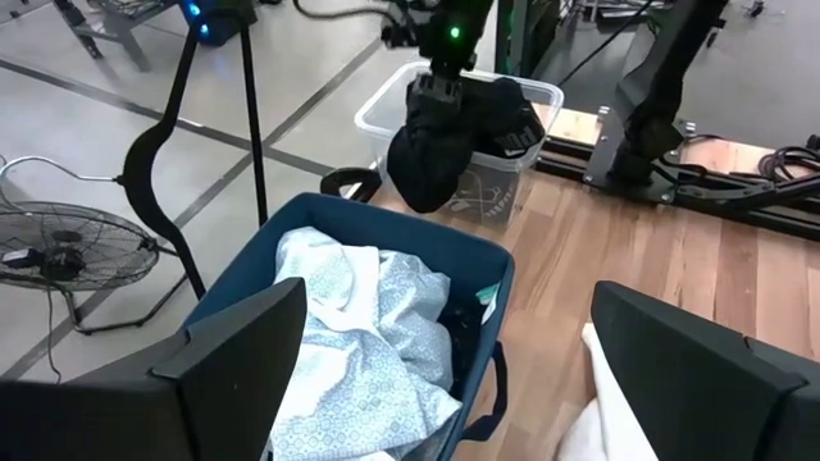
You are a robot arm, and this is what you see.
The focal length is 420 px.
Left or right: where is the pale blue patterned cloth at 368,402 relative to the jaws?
left

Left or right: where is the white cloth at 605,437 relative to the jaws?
right

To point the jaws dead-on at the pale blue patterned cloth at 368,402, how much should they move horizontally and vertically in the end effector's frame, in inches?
left 1.9 / down 7.5

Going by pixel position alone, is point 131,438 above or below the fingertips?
below

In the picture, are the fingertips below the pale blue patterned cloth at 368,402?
no

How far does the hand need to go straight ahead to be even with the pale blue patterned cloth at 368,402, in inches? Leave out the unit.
6.9

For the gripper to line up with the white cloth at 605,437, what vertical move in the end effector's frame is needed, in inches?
down 10.3

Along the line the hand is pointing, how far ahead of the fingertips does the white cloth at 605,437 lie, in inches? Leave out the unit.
8.2

